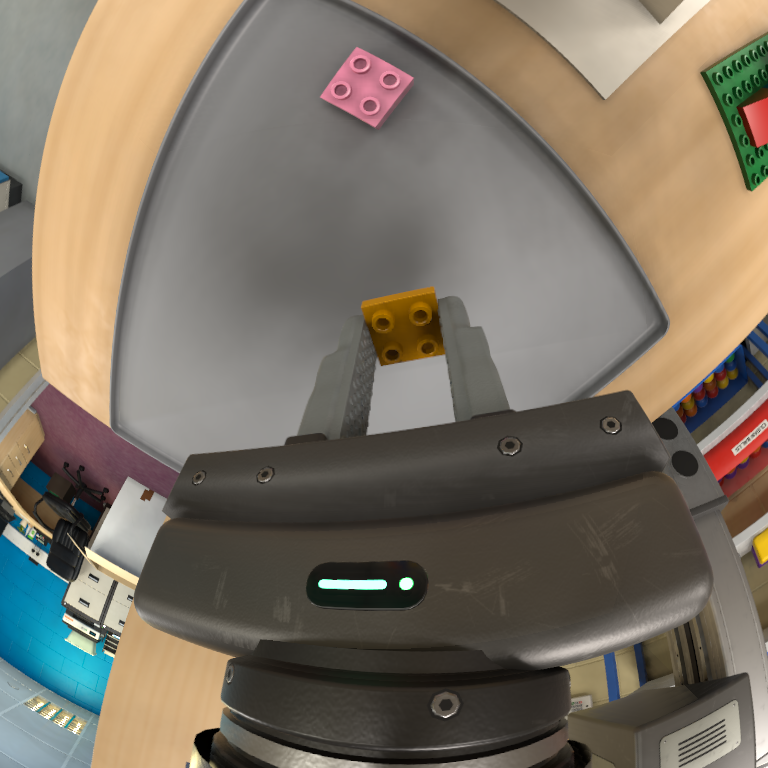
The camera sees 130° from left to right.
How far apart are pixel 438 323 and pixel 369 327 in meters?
0.03

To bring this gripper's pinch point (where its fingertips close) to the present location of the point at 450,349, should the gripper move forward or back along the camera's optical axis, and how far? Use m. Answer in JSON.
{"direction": "back", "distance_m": 0.041}

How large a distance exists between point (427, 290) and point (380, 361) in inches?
1.58

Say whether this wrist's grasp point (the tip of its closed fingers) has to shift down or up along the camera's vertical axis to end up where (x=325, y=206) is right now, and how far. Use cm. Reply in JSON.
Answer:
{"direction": "up", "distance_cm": 7.3}

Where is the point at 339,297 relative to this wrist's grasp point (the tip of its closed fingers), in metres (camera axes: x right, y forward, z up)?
(-0.038, 0.055, 0.027)

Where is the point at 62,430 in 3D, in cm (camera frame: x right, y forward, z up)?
(-274.4, 193.0, -39.7)

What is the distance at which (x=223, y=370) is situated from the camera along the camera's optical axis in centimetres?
24.8

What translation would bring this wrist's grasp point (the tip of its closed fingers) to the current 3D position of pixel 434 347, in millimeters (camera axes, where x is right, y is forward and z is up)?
(12, -4, -11)

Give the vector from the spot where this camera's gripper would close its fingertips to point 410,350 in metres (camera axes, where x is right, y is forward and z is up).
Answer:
(0.002, 0.001, -0.012)

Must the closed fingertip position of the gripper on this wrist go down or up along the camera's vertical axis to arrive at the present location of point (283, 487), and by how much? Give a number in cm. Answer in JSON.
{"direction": "down", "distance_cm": 4.8}

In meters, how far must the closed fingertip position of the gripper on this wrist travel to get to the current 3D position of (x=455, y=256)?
0.07

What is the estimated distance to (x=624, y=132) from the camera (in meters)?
0.12

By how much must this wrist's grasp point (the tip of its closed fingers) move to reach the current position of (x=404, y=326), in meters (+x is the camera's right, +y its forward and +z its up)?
(-0.001, -0.007, -0.002)

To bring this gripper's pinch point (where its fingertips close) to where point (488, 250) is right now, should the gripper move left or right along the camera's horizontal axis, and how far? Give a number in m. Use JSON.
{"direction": "right", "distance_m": 0.051}

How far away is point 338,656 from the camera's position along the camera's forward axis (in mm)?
32

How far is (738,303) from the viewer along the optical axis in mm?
170

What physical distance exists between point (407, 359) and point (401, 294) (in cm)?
3.1

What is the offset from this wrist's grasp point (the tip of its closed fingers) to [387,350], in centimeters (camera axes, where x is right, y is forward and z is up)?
(-0.8, -0.3, -1.2)

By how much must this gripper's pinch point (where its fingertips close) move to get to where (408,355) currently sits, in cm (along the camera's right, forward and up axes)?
(0.1, 0.3, -1.4)

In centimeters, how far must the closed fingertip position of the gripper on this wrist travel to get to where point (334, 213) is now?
8.1
